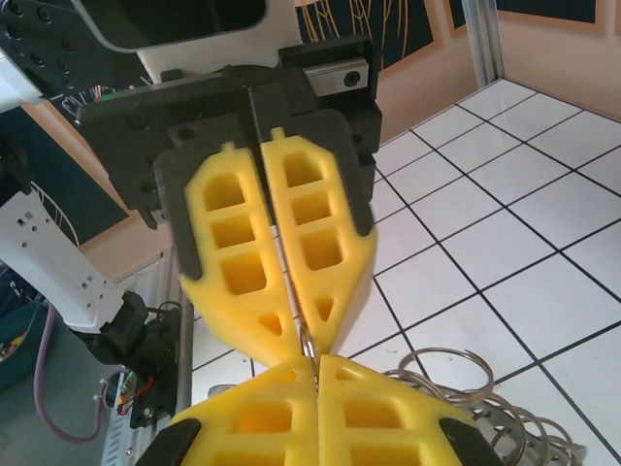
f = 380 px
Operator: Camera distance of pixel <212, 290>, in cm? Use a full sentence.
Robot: In camera coordinates, pixel <212, 290> has a depth of 9.6 cm.
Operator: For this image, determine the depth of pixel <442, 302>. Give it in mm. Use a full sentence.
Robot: Along the camera's viewing axis, pixel <442, 302> is 456 mm out.
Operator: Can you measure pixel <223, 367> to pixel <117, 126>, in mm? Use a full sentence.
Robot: Measured in 3D, the distance from pixel <223, 367> to pixel <117, 126> is 482 mm.
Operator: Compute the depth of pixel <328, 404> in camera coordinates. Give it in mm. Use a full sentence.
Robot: The estimated depth of pixel <328, 404> from the camera is 68 mm.
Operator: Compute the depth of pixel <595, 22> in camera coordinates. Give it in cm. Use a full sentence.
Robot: The distance from the camera to pixel <595, 22> is 51.4 cm.
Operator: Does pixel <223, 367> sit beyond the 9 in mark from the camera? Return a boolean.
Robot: True
